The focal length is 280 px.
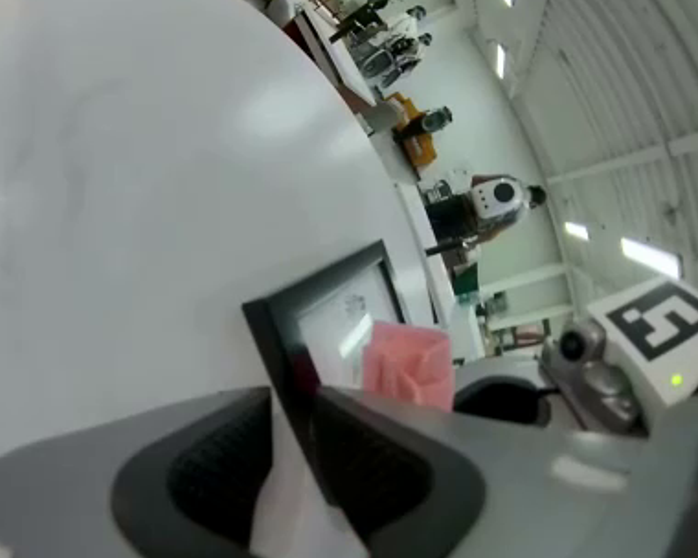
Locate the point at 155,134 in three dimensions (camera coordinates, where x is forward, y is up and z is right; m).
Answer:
(0.097, 0.068, -0.089)

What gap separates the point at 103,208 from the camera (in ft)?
0.246

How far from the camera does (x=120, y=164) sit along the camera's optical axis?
82 millimetres

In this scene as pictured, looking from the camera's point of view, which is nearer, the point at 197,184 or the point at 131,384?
the point at 131,384

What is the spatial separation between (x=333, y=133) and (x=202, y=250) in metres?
0.217

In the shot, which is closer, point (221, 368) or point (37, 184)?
point (37, 184)

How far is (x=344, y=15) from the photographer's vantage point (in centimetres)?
372.6

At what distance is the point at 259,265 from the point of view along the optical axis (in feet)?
0.473

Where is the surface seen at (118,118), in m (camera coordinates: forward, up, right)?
(0.081, 0.070, -0.098)

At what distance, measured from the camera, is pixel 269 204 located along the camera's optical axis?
16.1 cm

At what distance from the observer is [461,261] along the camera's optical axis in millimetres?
3311

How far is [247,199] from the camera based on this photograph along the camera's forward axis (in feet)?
0.476

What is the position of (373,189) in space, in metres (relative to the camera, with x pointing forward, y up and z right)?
(0.322, 0.106, 0.032)

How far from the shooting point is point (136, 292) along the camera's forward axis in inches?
3.34

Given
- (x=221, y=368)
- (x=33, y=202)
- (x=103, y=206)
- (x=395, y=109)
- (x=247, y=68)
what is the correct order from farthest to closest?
(x=395, y=109)
(x=247, y=68)
(x=221, y=368)
(x=103, y=206)
(x=33, y=202)

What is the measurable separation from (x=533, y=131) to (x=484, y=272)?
9.971ft

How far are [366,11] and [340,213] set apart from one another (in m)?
5.430

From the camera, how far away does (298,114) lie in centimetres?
21.6

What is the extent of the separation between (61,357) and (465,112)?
6600 mm

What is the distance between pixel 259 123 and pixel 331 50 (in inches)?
58.23

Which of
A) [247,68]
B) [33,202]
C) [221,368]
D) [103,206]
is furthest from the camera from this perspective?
[247,68]

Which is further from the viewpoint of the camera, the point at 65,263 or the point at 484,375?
the point at 484,375

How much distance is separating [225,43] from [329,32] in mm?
1670
